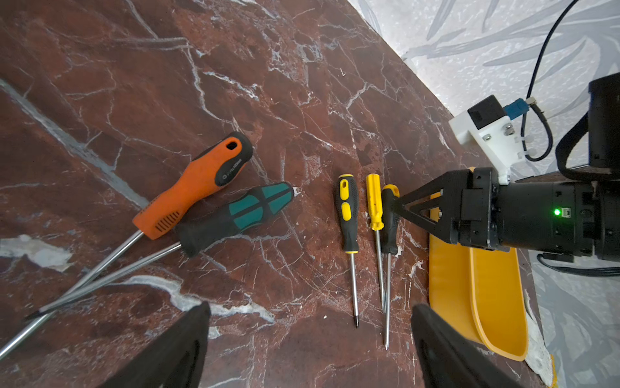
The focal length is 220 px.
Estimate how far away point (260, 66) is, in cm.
24.7
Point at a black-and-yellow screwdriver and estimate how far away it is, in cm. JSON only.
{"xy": [347, 197], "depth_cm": 24.3}
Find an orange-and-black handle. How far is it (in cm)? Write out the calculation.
Pixel: (216, 166)
Edges: (183, 172), (203, 197)
Size in the image = √((203 − 183)² + (197 − 172)²) = 32 px
Actual size ≈ 2.3 cm
Depth = focal length × actual size ÷ size in the image = 220 × 2.3 ÷ 32 = 15.8 cm
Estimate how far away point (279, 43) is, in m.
0.271
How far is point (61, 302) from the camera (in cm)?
12.0
